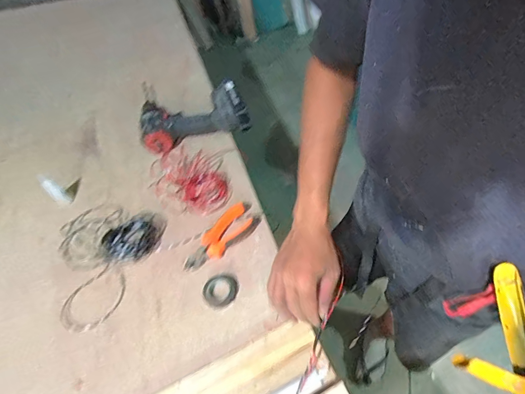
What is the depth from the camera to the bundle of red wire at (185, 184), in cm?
64.2
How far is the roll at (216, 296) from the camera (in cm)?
54.0
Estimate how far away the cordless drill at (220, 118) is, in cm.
71.8
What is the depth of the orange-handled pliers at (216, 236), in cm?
59.1
